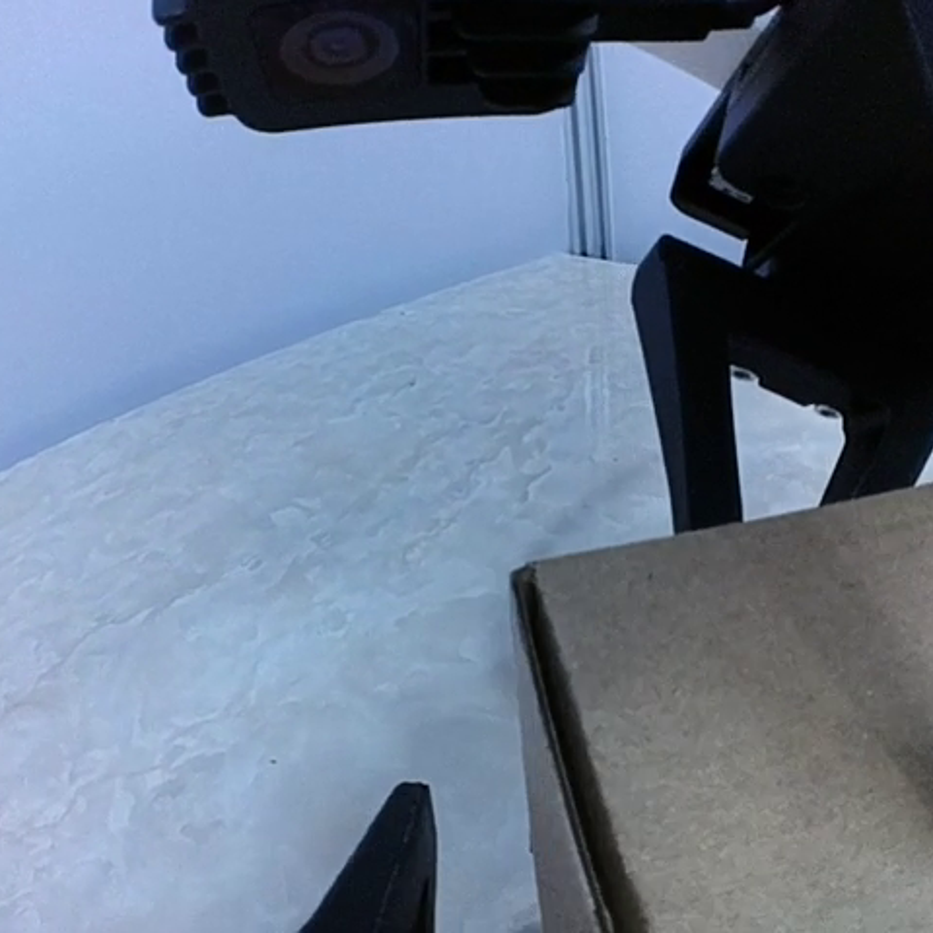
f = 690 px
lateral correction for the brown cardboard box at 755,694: right
